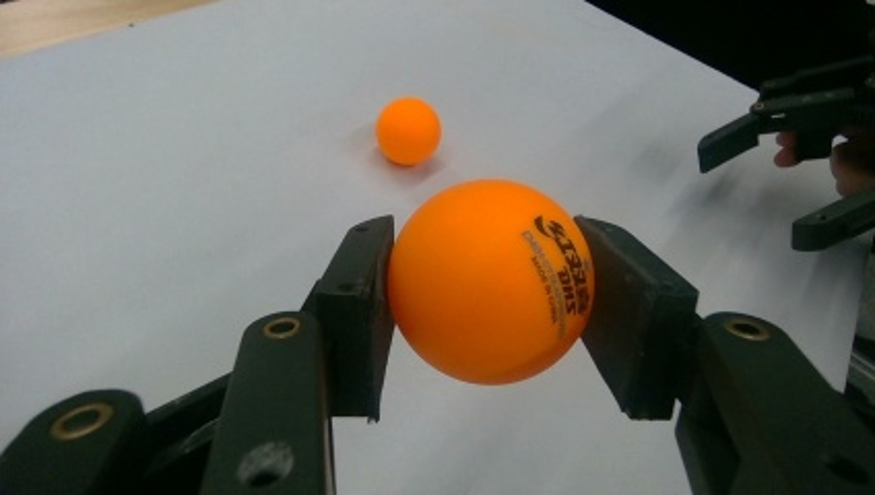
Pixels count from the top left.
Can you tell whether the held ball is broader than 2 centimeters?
Yes.

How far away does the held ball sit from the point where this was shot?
26.2 centimeters.

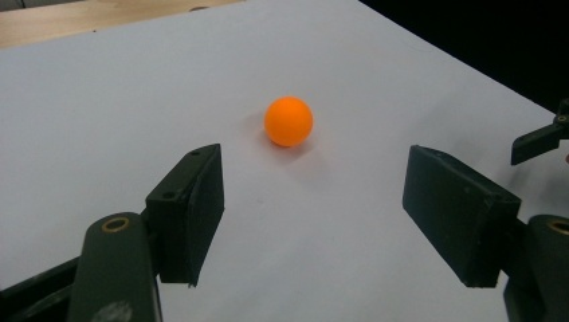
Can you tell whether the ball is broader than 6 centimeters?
No.

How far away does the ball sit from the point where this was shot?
22.6 centimeters.

